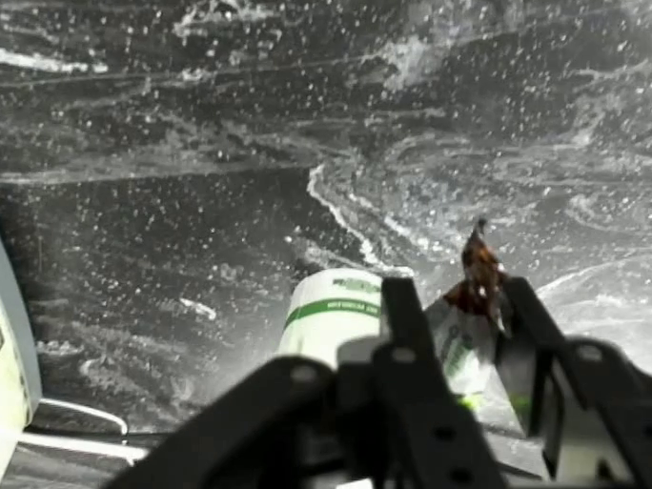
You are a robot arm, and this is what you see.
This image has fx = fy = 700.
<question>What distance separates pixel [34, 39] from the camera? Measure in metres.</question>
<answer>Roughly 0.289 m.</answer>
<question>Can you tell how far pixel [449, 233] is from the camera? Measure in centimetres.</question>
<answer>Roughly 35.8 cm.</answer>
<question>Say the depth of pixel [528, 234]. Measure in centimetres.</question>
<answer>Roughly 35.6 cm.</answer>
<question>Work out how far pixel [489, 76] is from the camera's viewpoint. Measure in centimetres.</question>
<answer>Roughly 29.0 cm.</answer>
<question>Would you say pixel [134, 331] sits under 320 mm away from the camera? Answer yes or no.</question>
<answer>No.</answer>
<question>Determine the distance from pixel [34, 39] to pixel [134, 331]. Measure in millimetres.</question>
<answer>Roughly 201 mm.</answer>
